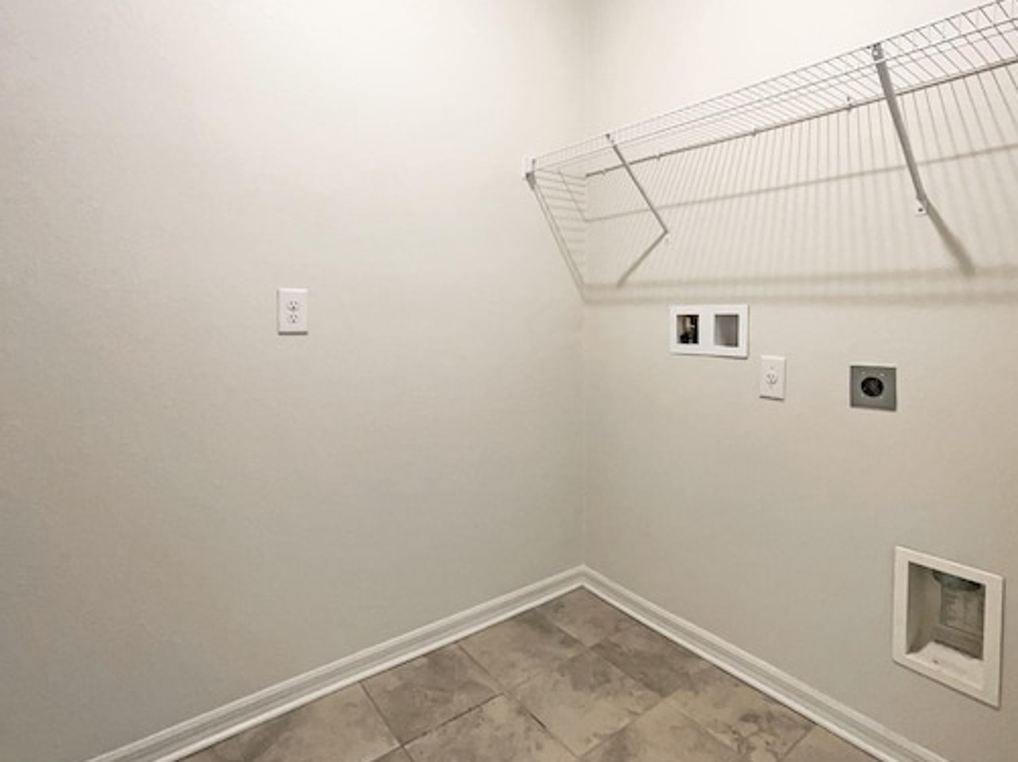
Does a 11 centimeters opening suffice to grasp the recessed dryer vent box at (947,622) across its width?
no

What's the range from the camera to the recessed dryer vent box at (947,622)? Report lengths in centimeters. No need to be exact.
138 centimeters

